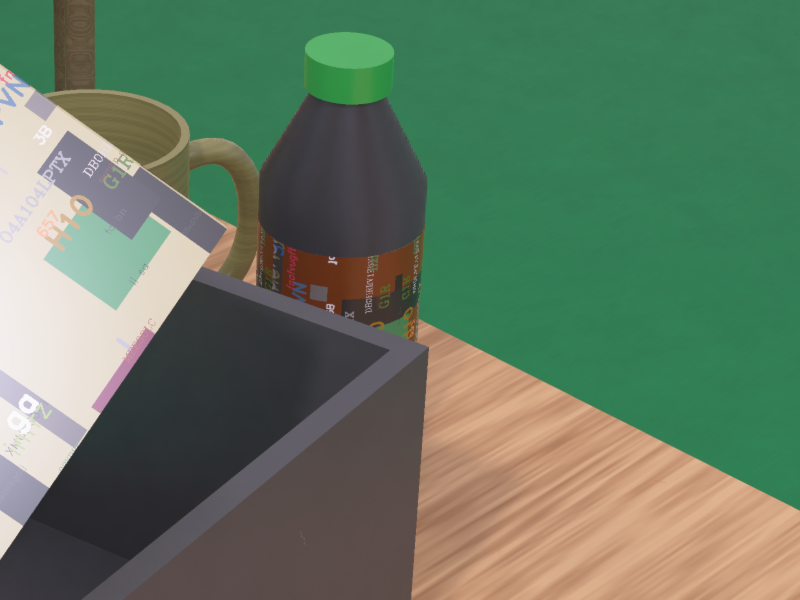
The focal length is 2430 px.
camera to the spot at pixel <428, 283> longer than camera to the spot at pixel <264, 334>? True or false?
true
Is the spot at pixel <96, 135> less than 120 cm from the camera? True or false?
true
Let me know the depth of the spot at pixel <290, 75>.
Estimated at 299.7 cm.
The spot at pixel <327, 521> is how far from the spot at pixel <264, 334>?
Best guess: 7.3 cm.
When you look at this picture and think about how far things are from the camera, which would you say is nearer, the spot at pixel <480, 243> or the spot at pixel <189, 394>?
The spot at pixel <189, 394> is closer to the camera.
